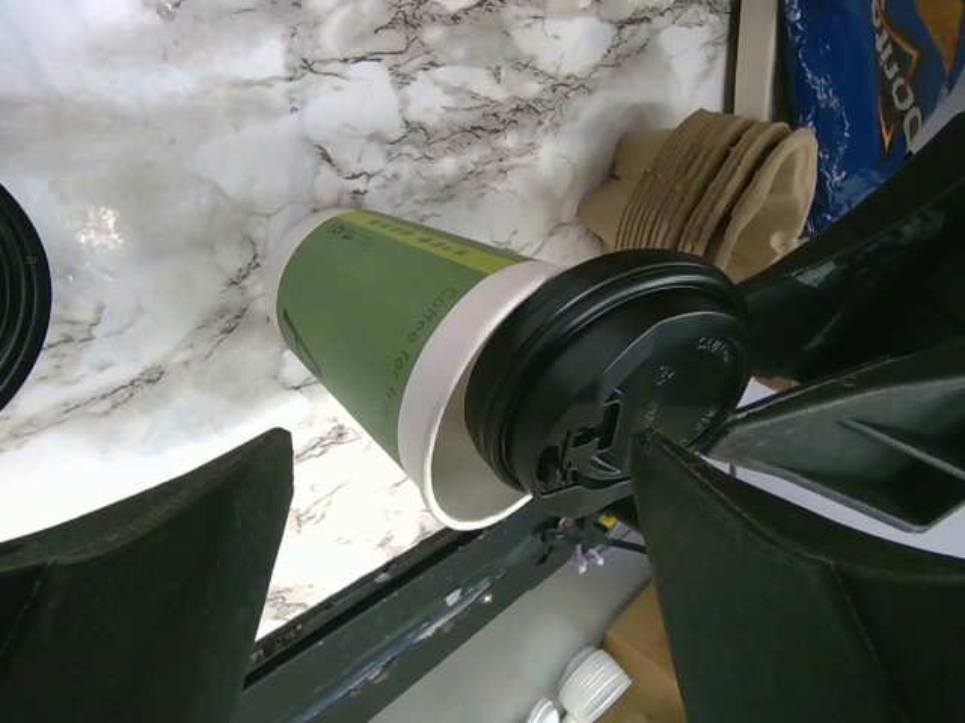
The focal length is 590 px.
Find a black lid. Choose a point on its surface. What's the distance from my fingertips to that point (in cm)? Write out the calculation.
Where the fingertips would meet: pixel (461, 443), depth ≈ 14.9 cm
Black lid: pixel (624, 347), depth ≈ 14.3 cm
Forward = object depth − fingertip depth = 14.3 − 14.9 = -0.6 cm
Right of the fingertips ≈ 4.0 cm
Down from the fingertips ≈ -2.4 cm
Total distance = √(forward² + right² + down²) = √((-0.6)² + 4.0² + (-2.4)²) = 4.7 cm
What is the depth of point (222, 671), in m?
0.11
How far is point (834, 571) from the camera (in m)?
0.06
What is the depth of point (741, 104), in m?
0.41
